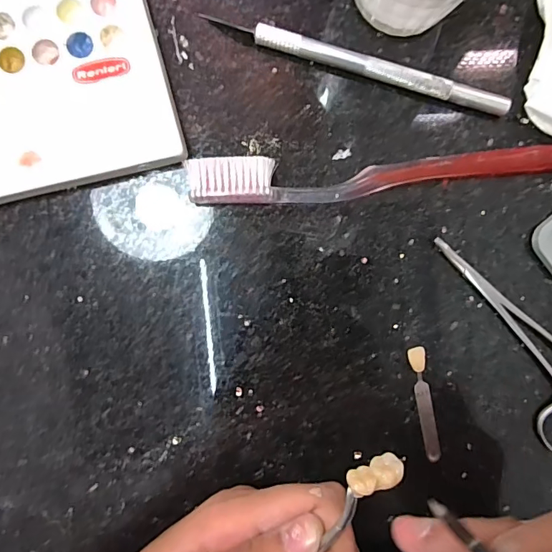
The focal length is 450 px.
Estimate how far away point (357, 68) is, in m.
0.195
